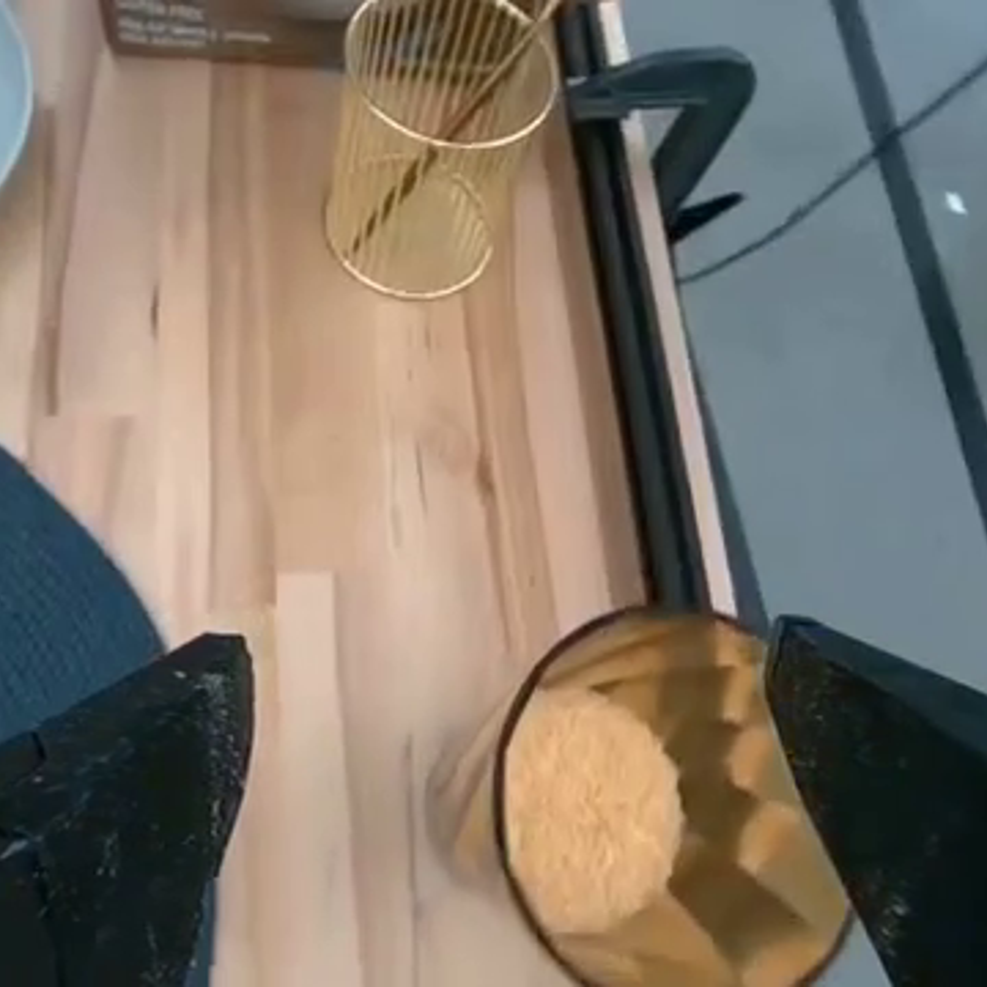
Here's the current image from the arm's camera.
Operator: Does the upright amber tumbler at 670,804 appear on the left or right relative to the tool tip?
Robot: right
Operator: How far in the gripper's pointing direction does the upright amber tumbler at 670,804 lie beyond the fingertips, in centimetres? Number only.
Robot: 12.5
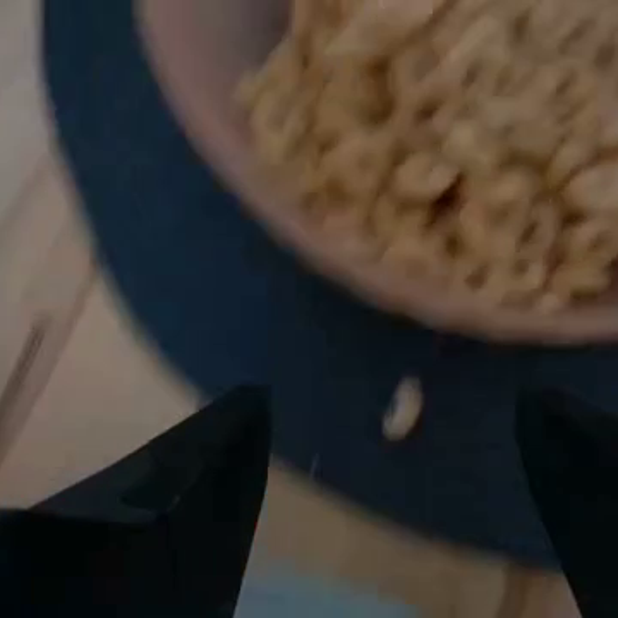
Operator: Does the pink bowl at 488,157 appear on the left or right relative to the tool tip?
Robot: right
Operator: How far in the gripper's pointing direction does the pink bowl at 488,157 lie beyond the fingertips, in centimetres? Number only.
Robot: 4.1
